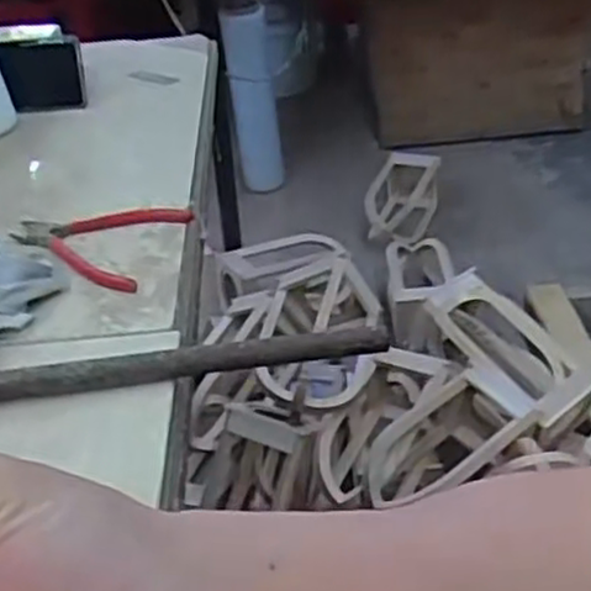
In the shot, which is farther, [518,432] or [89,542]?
[518,432]

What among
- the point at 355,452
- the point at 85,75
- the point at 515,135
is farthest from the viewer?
the point at 515,135

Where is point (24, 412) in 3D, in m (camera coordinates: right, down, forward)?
(-0.180, 0.078, 0.595)

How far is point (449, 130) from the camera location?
2.257 meters

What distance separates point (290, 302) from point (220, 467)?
0.897 feet

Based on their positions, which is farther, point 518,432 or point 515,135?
point 515,135

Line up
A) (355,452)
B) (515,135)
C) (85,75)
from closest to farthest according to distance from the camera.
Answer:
(85,75) → (355,452) → (515,135)

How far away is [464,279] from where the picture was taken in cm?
140.7

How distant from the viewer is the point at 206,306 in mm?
1592

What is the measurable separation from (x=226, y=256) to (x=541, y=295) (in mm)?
584

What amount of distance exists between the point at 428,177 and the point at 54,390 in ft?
5.198

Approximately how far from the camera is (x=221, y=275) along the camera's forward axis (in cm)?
166.9

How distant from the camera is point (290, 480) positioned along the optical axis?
4.364ft

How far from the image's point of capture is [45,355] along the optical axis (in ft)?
2.122

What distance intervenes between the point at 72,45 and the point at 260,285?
0.683 metres

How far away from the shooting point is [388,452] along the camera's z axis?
116.4 centimetres

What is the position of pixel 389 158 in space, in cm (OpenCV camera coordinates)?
(22.2, -32.4, 207.9)

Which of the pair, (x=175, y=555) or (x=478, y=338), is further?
(x=478, y=338)

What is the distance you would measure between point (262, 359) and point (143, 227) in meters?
0.212

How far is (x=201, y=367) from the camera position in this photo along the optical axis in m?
0.605

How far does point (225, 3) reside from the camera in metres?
2.069

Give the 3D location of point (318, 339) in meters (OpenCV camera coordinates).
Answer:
(0.016, 0.030, 0.601)

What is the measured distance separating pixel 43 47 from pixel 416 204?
1.196 meters
